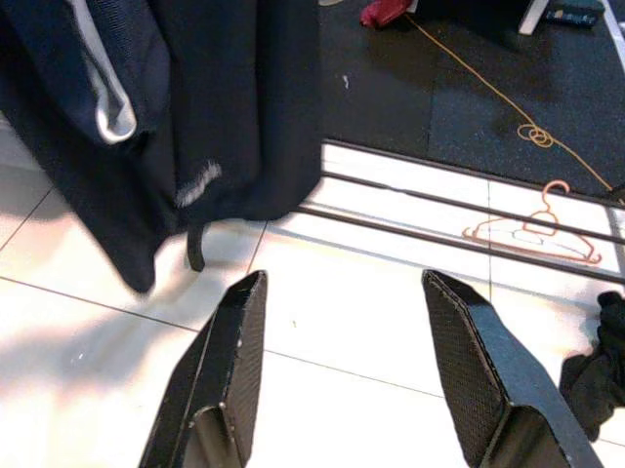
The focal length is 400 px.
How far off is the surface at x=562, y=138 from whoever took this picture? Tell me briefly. 1168mm.
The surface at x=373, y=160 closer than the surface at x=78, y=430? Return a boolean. false
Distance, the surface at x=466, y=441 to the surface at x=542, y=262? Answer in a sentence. They're about 845mm apart.
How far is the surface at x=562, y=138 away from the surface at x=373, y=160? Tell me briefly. Just about 592mm.
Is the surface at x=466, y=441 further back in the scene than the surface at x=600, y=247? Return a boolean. false
